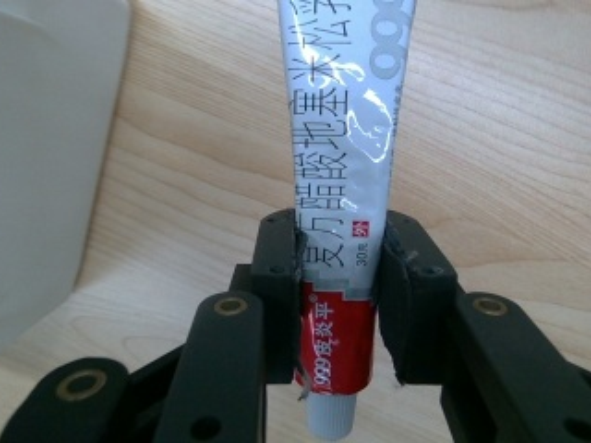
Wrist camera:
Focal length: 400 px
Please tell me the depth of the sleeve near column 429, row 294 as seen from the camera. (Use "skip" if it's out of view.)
skip

Is a silver-and-red tube in the frame?
yes

